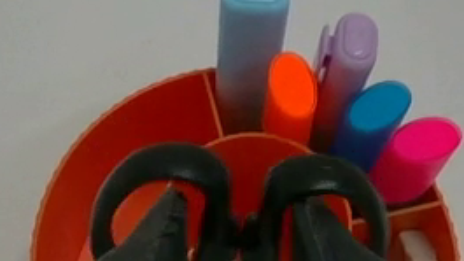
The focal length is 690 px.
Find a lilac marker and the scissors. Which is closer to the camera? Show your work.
Lilac marker: at (347, 53), depth ~ 22.0 cm
Scissors: at (230, 244), depth ~ 14.0 cm
Compare the depths: 14.0 < 22.0
Answer: scissors
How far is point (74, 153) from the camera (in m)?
0.254
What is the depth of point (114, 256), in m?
0.106
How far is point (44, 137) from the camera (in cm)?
35.5
